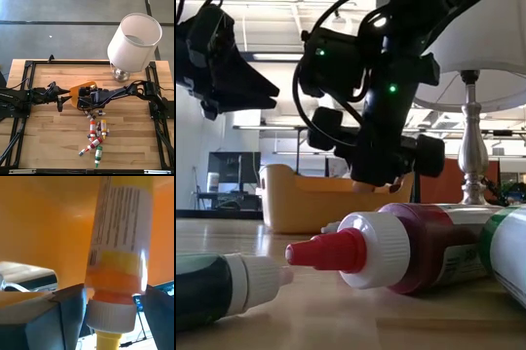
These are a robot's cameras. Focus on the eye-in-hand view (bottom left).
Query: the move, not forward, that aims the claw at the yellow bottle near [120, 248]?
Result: Right 0.0 cm and up 3.2 cm.
